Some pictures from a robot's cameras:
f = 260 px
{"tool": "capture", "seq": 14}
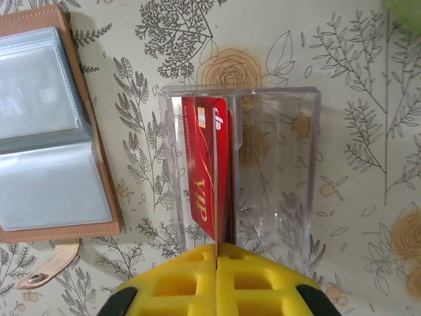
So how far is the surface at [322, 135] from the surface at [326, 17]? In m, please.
0.070 metres
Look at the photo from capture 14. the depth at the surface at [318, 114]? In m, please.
0.163 metres
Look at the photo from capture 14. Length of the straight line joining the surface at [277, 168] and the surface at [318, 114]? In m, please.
0.044 metres
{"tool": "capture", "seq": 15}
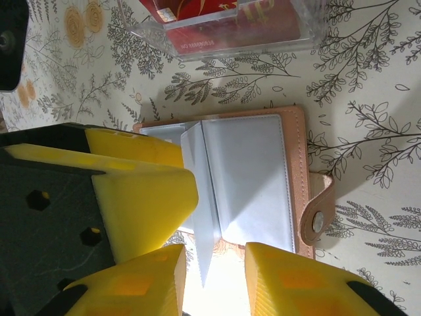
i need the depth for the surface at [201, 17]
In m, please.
0.129 metres
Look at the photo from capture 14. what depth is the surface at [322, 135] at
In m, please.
0.167 metres
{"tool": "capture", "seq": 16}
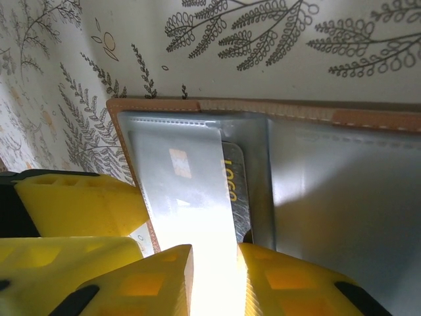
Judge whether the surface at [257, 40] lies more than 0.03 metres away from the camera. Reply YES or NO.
YES
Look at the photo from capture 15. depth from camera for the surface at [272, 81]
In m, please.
0.154 metres
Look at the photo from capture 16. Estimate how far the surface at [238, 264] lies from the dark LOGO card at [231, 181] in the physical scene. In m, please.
0.031 metres
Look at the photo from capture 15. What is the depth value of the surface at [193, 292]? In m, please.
0.269 metres
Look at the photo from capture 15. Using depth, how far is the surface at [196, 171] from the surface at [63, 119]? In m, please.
0.259 metres
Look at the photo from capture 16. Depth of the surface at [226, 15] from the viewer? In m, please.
0.069 metres
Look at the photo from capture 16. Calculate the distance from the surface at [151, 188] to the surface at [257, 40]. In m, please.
0.076 metres
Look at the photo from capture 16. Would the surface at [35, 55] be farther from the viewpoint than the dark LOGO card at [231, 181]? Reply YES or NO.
YES
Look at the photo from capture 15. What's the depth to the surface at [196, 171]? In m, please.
0.173 metres
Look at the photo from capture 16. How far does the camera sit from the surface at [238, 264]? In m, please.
0.089 metres
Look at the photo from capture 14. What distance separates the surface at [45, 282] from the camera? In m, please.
0.170 metres
